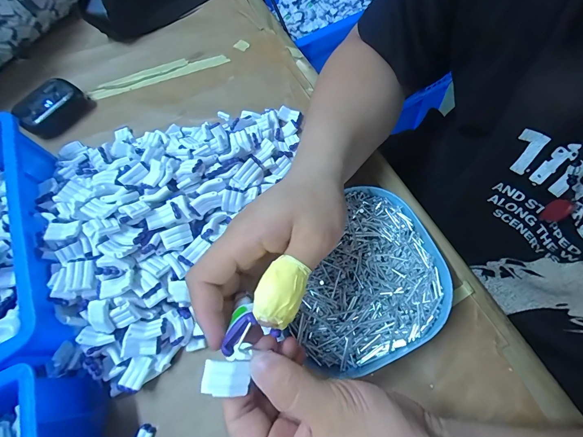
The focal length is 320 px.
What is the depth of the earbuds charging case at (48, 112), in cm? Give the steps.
Edges: (25, 130), (77, 87)
Real size ≈ 8.3 cm
Size in pixels = sqrt((77 - 25)^2 + (130 - 87)^2) = 67 px
Depth = focal length * real size / size in pixels = 320 * 8.3 / 67 = 39.6 cm
